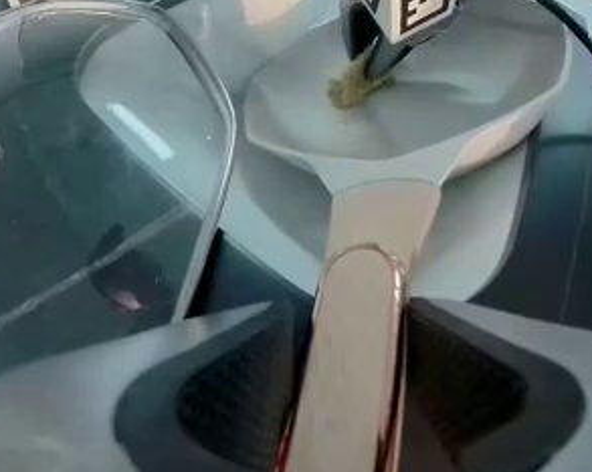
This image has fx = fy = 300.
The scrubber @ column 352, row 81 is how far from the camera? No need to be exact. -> Roughly 29 cm.
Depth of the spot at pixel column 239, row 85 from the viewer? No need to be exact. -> Roughly 28 cm.
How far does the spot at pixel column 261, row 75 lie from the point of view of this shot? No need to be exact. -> Roughly 29 cm.
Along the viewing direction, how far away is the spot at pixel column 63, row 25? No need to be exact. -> Roughly 16 cm.
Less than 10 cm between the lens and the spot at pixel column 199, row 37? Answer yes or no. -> No.
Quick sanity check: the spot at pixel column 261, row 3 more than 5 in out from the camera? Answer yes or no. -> Yes.
